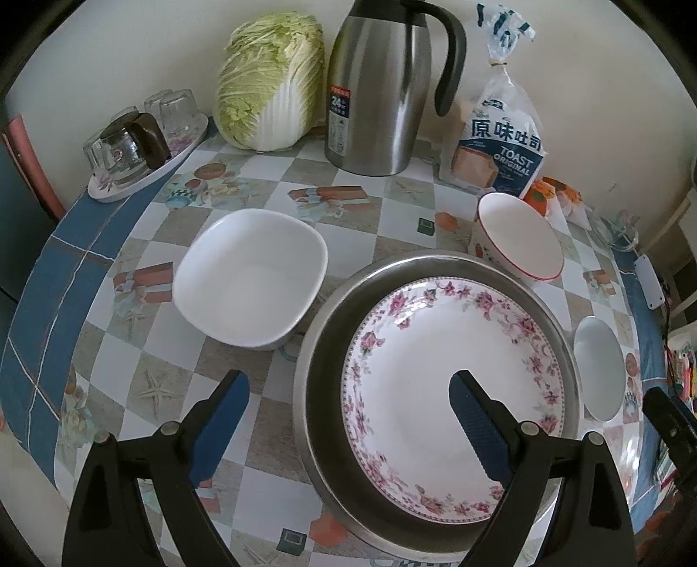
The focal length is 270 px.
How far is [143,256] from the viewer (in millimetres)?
249

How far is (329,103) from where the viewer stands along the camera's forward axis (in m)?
0.266

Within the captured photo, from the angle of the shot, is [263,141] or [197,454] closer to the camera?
[197,454]

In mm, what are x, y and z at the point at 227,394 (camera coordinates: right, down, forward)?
(-44, 35, 87)

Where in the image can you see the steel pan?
(325,393)

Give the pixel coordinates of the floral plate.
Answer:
(448, 370)

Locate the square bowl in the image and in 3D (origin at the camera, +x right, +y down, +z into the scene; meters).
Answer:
(249, 279), at (-0.094, -0.019, 0.245)

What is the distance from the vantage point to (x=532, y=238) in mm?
252

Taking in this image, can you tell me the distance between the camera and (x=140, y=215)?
10.95 inches

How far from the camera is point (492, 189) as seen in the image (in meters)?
0.313

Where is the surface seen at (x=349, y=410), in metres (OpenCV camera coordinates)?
(0.001, 0.064, 0.145)

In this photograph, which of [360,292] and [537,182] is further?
[537,182]

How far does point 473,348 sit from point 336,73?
32.3cm

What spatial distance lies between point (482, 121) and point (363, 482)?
36.4 centimetres

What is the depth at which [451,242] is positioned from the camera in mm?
287

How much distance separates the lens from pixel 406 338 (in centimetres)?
19.7

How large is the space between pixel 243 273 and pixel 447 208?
10.07 inches

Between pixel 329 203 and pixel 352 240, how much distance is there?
2.47 inches

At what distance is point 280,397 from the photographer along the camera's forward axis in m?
0.200

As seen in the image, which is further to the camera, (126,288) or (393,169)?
(393,169)
